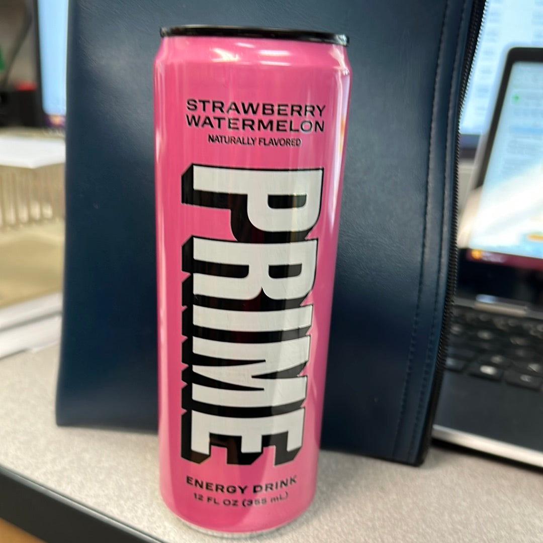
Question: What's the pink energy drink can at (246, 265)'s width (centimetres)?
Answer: around 5.4 cm

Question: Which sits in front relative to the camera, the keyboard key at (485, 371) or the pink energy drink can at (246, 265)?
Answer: the pink energy drink can

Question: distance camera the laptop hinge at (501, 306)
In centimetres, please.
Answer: around 45.6 cm

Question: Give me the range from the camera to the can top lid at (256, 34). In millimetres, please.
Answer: around 233 mm

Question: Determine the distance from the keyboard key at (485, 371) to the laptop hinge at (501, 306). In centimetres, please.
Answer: around 10.7 cm

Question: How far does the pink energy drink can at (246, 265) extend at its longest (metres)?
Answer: around 0.156 m

